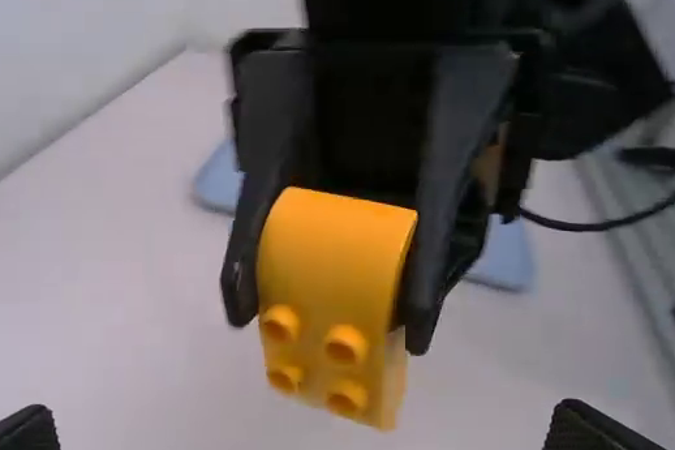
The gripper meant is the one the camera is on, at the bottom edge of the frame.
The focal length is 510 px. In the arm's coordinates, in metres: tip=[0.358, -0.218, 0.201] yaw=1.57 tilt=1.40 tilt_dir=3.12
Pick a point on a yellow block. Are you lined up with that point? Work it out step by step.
Yellow block: pixel (329, 279)
Where the gripper would land, going straight down: below the image
Offset right in the image ≈ 0.003 m
Offset up in the image ≈ 0.023 m
Image right, in the arm's axes = (cos(yaw), sin(yaw)) = (cos(1.57), sin(1.57)) = (0.001, 1.000)
Image up, in the arm's axes = (-sin(yaw), cos(yaw)) = (-1.000, 0.001)
Move = offset right × image right + offset up × image up = 0.003 × (0.001, 1.000) + 0.023 × (-1.000, 0.001) = (-0.023, 0.003) m
New position = tip + move = (0.358, -0.218) + (-0.023, 0.003) = (0.335, -0.215) m
Length of the move = √((-0.023)² + 0.003²) = 0.023 m
Lined up (within 0.02 m)? 0.023 ≥ 0.02, so no
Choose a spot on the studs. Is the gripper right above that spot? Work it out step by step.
Studs: pixel (345, 346)
Where the gripper would land, going straight down: below the image
Offset right in the image ≈ 0.007 m
Offset up in the image ≈ 0.015 m
Image right, in the arm's axes = (cos(yaw), sin(yaw)) = (cos(1.57), sin(1.57)) = (0.001, 1.000)
Image up, in the arm's axes = (-sin(yaw), cos(yaw)) = (-1.000, 0.001)
Move = offset right × image right + offset up × image up = 0.007 × (0.001, 1.000) + 0.015 × (-1.000, 0.001) = (-0.015, 0.007) m
New position = tip + move = (0.358, -0.218) + (-0.015, 0.007) = (0.343, -0.211) m
Length of the move = √((-0.015)² + 0.007²) = 0.017 m
Lined up (within 0.02 m)? 0.017 < 0.02, so yes
